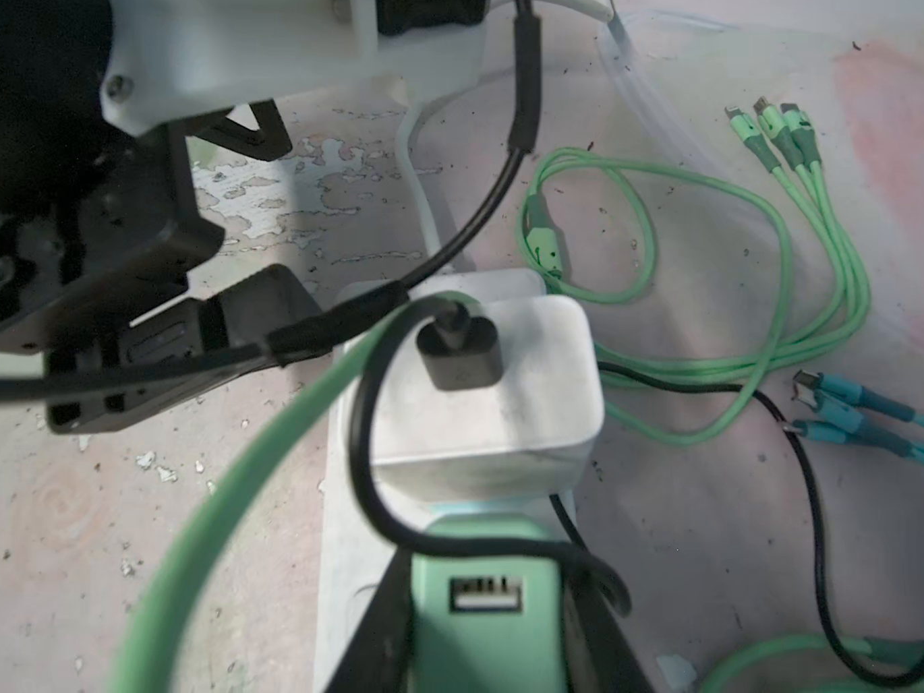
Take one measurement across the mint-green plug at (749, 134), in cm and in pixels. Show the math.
True size ≈ 3.8 cm
Endpoints: (730, 107), (774, 168)
Size in pixels = √((774 − 730)² + (168 − 107)²) = 75 px
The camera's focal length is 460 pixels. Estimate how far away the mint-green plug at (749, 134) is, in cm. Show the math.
Distance from the camera = focal length × true size ÷ size in pixels = 460 × 3.8 ÷ 75 = 23.3 cm
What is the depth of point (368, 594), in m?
0.146
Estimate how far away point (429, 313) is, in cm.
8.3
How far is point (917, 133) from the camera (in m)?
0.222
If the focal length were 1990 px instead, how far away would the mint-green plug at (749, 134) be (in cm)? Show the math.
Distance from the camera = focal length × true size ÷ size in pixels = 1990 × 3.8 ÷ 75 = 100.8 cm
